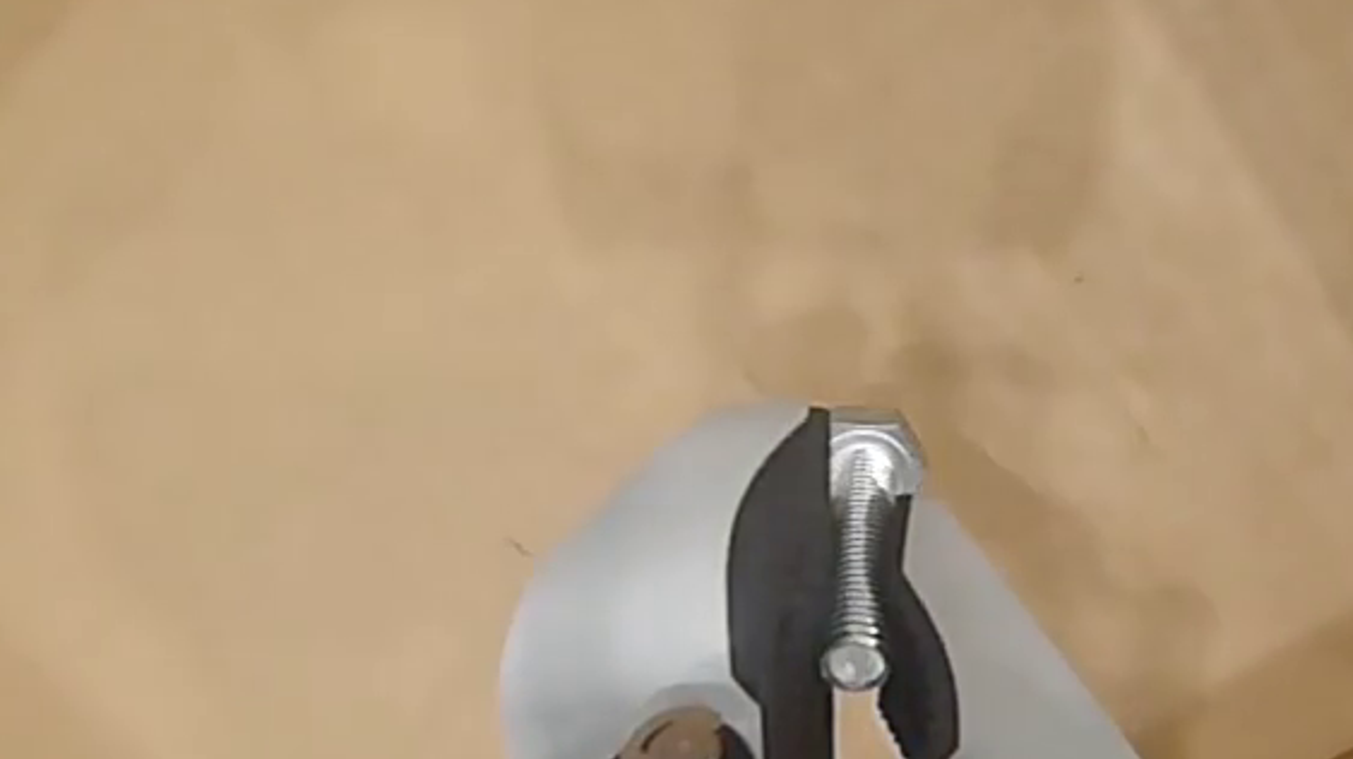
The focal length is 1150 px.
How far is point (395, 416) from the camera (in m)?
0.16
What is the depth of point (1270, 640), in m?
0.16
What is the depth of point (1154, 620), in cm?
15.9
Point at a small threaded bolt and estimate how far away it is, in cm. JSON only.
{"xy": [861, 551], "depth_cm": 13.4}
